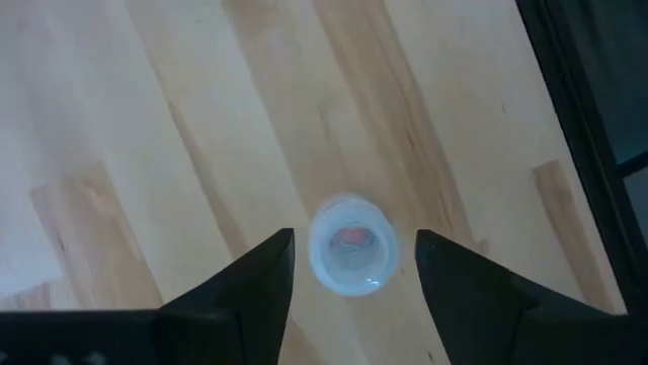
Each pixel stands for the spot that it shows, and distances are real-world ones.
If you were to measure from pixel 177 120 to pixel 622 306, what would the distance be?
267mm

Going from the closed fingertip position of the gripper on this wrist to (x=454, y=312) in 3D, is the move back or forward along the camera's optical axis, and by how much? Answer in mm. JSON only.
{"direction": "back", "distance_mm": 29}

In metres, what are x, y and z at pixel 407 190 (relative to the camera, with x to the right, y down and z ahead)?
(0.044, 0.002, 0.178)

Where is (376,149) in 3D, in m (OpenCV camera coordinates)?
(0.026, -0.019, 0.176)

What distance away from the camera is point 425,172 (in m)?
0.177

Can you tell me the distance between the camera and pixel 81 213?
6.96 inches

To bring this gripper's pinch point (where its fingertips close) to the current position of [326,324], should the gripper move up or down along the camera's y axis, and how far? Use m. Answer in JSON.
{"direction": "down", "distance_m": 0.059}

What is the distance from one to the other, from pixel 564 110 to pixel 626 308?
11.8 centimetres

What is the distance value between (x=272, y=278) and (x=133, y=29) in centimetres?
16.5

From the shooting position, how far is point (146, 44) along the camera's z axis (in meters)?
0.171

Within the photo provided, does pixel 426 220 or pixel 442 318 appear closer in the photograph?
pixel 442 318

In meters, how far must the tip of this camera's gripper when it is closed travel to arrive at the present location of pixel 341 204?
0.069

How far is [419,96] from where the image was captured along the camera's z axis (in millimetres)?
174

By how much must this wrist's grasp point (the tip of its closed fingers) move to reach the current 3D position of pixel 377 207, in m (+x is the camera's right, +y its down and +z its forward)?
(0.017, -0.007, 0.069)

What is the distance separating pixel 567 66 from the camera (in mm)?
173

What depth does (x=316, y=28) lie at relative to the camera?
17.1cm

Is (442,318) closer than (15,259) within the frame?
Yes

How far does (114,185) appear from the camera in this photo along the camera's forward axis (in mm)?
176

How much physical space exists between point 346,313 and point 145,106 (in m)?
0.157

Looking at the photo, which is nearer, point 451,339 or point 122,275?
point 451,339

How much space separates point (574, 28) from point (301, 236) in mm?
183

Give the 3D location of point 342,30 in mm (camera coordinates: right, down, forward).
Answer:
(8, -81, 172)

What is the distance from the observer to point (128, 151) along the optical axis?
0.574 ft

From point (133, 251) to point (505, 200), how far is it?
207 millimetres

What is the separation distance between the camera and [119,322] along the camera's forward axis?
0.034m
